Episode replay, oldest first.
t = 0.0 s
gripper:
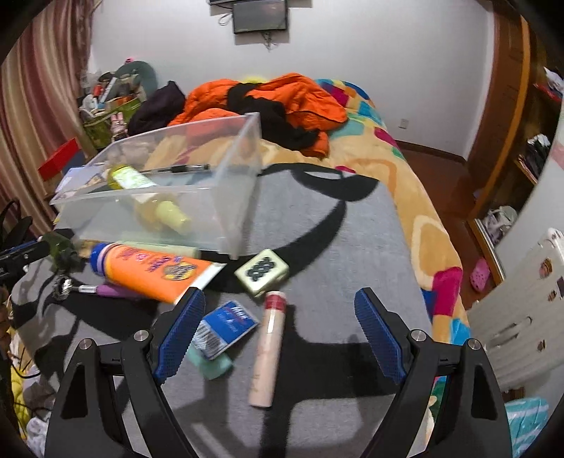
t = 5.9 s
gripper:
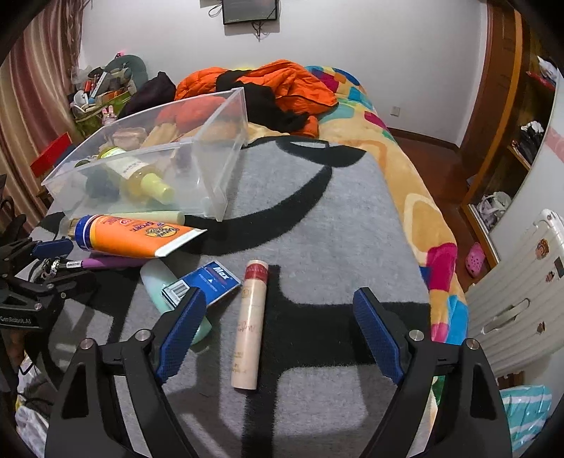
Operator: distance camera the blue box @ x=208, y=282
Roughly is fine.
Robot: 0.14 m, roughly.
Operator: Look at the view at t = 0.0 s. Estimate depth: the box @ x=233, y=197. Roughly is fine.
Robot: It's roughly 0.18 m from the lens.
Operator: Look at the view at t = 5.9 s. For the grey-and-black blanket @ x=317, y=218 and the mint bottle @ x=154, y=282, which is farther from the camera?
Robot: The grey-and-black blanket, I'd say.
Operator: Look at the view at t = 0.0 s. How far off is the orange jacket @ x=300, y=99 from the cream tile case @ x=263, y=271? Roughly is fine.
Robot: 0.71 m
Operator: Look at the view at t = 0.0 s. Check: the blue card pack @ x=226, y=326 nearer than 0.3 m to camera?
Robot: Yes
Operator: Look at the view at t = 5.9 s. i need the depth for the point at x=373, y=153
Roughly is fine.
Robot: Roughly 0.50 m from the viewpoint.
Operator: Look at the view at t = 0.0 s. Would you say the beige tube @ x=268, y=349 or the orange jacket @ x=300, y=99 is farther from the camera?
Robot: The more distant is the orange jacket.
